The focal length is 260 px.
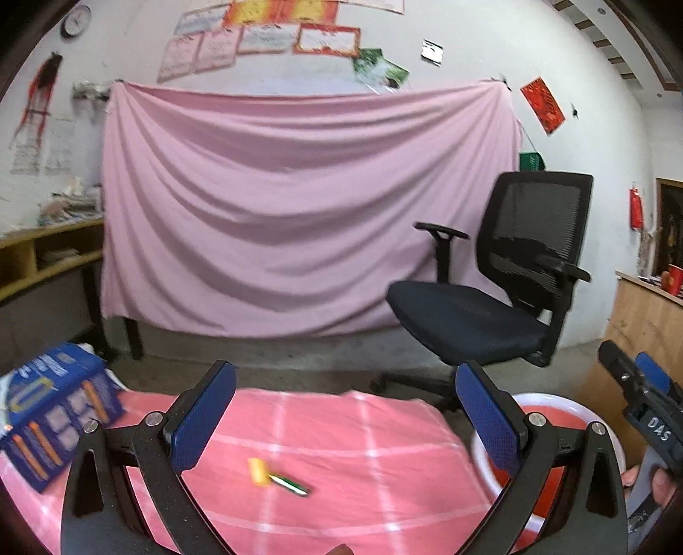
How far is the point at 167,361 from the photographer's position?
3.476 feet

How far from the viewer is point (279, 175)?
2.907 ft

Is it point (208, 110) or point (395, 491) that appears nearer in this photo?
point (395, 491)

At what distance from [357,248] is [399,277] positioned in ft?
0.656

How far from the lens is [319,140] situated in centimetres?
85.0

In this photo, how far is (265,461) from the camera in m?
0.216

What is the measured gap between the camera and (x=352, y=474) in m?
0.212

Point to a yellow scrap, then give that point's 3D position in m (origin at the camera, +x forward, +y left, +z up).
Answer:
(259,471), at (0.196, 0.079, -0.174)

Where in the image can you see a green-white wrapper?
(293,483)

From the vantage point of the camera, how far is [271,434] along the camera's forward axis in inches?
9.94

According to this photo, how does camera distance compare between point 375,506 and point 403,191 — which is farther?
point 403,191

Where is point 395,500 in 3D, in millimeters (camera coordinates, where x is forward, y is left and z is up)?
(178, -48, -194)

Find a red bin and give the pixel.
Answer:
[551, 419]

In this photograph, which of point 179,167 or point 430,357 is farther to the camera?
point 430,357

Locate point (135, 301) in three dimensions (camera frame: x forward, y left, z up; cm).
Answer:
(83.6, 86.2, -5.6)

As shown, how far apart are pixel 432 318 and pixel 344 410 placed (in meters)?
0.386

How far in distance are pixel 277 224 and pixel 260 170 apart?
0.224 m

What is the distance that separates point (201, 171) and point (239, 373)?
0.876 meters

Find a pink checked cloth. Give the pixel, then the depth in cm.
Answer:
[363,436], 26.7 cm

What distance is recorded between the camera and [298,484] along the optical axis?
19.5cm

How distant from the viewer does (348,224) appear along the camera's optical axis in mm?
957

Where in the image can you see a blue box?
(56, 410)
